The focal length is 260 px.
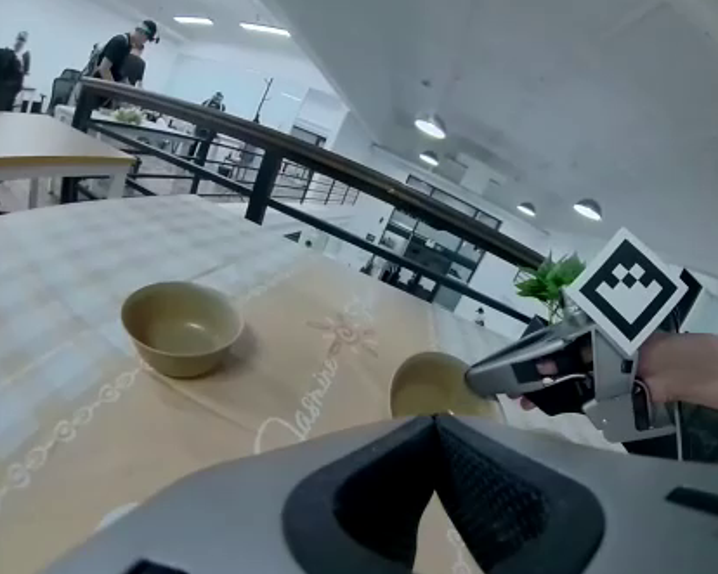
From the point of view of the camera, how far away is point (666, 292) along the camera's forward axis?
9.7 cm

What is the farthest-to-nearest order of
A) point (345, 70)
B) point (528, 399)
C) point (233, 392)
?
point (345, 70), point (233, 392), point (528, 399)

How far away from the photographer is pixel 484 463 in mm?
66

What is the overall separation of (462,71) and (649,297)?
4533 millimetres

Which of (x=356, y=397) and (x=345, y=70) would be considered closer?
(x=356, y=397)

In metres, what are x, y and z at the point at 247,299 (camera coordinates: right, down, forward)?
(-0.171, 0.018, 0.407)

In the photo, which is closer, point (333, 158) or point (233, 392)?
point (233, 392)

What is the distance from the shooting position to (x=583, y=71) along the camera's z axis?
1.793 m

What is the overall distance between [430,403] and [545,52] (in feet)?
12.721

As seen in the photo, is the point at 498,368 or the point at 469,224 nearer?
the point at 498,368

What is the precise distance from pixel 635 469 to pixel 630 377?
13.9 centimetres

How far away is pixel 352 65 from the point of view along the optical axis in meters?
3.276

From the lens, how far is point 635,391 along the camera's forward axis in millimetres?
123

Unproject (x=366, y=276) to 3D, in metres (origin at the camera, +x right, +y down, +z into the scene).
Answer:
(0.020, -0.028, 0.705)

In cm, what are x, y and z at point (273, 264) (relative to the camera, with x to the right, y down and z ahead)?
(-17.8, -4.6, 55.5)

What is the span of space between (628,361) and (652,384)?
0.047 m

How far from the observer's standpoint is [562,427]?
345 mm

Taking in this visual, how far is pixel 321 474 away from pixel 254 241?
0.619m

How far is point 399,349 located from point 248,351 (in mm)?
234

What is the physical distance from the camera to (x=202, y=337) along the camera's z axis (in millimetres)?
284

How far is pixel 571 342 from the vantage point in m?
0.150

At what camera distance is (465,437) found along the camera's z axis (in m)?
0.080

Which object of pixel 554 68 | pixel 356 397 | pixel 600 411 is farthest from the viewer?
pixel 554 68
